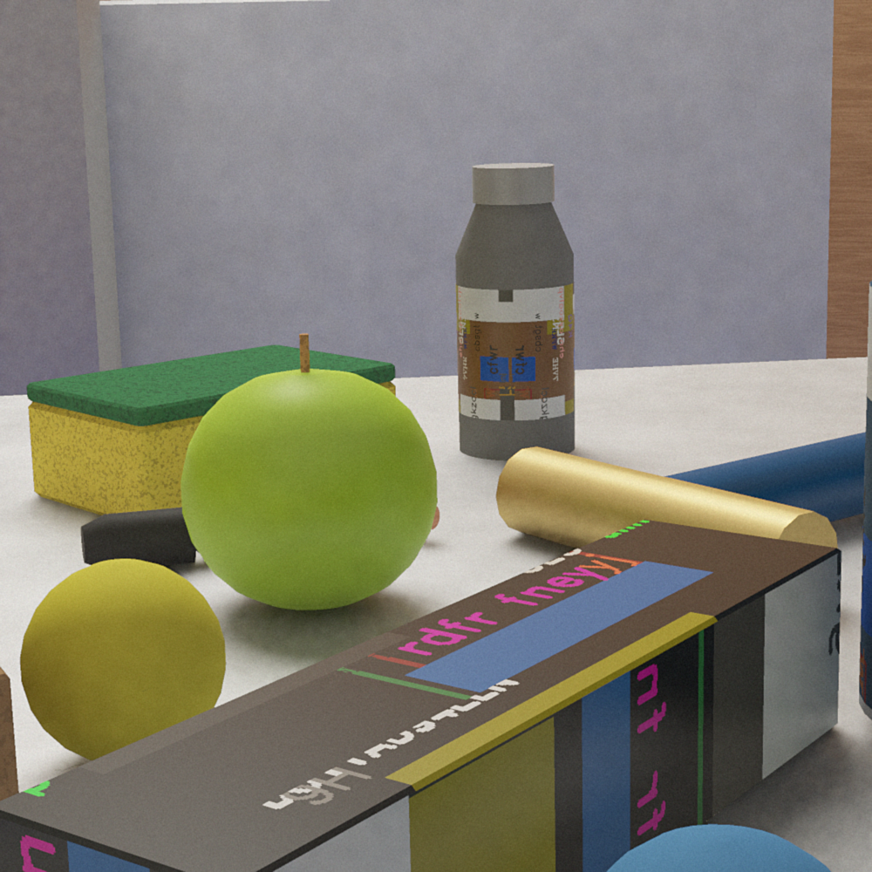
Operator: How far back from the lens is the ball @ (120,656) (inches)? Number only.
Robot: 14.0
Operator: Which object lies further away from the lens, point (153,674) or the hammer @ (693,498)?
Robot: hammer @ (693,498)
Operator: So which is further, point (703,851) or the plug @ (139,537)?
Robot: plug @ (139,537)
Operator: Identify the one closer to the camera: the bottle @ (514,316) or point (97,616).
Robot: point (97,616)
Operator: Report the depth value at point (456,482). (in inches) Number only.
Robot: 24.5
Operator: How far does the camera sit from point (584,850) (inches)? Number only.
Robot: 12.0
